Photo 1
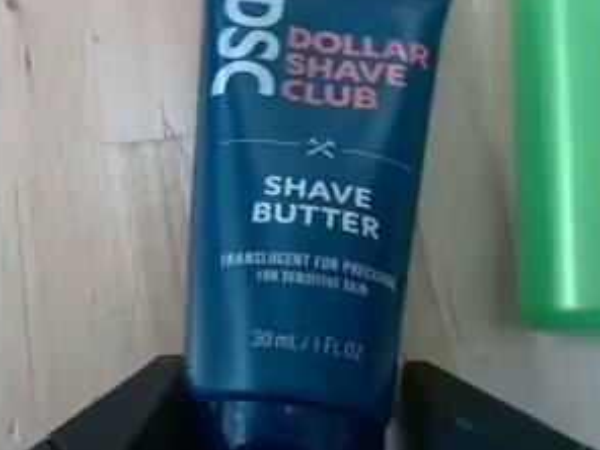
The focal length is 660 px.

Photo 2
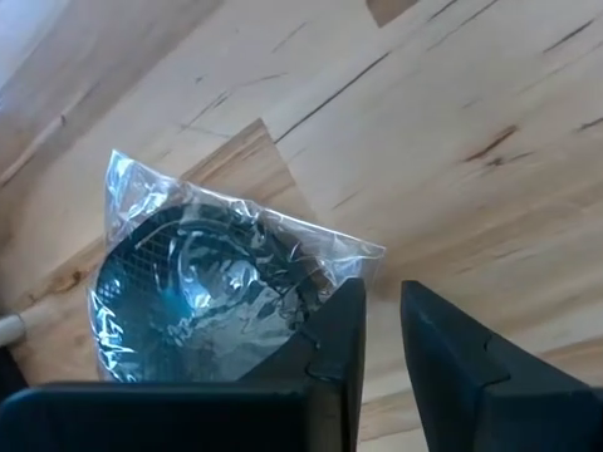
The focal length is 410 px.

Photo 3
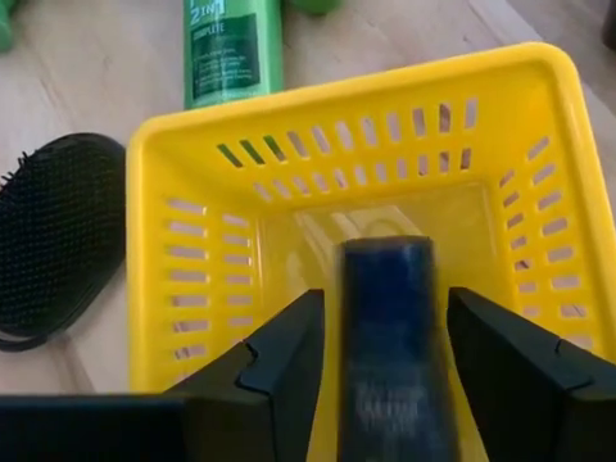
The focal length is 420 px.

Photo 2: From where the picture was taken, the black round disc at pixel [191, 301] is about 13.6 centimeters away.
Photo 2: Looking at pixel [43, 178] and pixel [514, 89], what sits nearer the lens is pixel [514, 89].
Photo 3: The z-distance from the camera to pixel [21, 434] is 3.8 centimeters.
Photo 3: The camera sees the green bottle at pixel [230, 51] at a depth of 15.5 centimeters.
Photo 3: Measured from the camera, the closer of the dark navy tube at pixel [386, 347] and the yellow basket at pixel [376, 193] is the dark navy tube.
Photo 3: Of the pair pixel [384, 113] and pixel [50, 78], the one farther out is pixel [50, 78].
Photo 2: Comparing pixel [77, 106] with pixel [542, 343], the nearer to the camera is pixel [542, 343].
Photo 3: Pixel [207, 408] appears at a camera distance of 4.0 centimeters.
